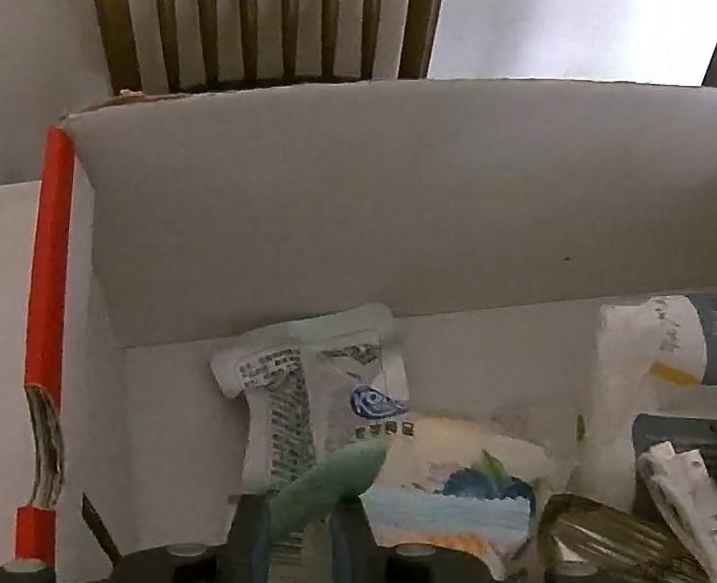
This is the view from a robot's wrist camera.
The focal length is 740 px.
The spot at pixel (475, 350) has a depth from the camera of 289 millimeters.
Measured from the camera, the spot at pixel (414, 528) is 169 millimeters away.
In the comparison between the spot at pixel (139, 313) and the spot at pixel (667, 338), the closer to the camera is the spot at pixel (667, 338).
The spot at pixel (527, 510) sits 180 millimeters from the camera.
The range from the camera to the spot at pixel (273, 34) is 955 millimeters.
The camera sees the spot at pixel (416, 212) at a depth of 253 millimeters.
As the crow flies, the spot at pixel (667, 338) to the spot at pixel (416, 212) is 94 millimeters.
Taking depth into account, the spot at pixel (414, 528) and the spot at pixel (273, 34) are 893 millimeters apart.
